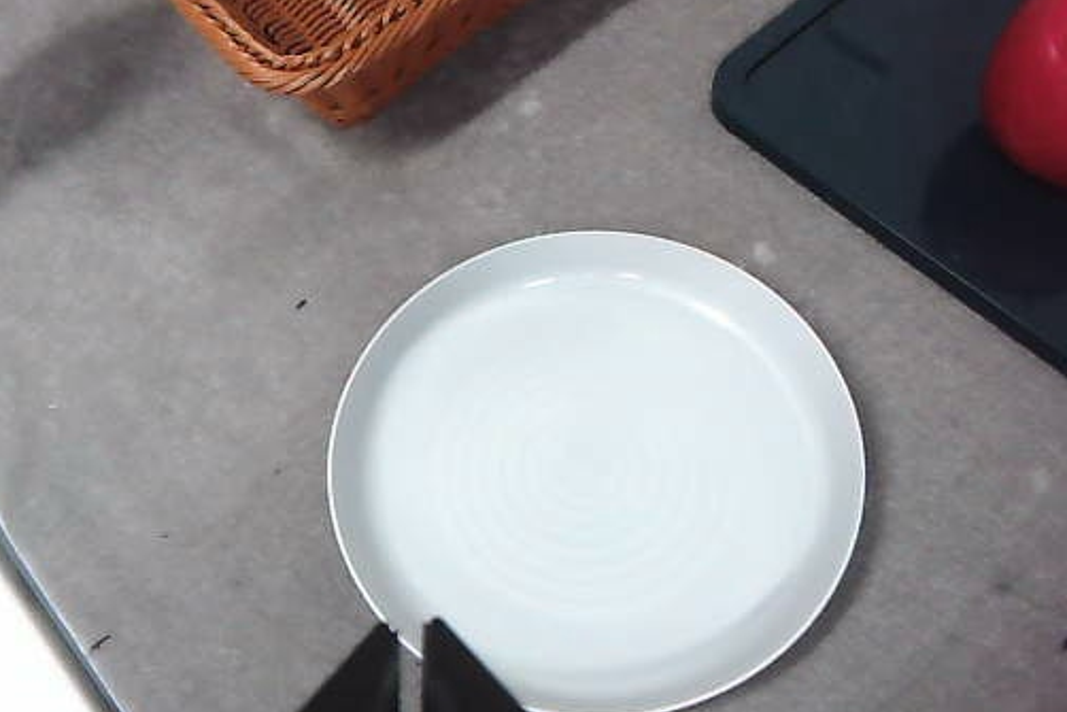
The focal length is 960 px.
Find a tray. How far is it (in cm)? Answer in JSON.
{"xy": [902, 88], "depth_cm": 39.4}
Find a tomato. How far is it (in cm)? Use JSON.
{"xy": [1036, 81], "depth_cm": 32.8}
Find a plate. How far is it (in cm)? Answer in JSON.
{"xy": [600, 470], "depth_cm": 35.3}
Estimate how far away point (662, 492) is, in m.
0.34
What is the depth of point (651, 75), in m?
0.42
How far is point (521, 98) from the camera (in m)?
0.43
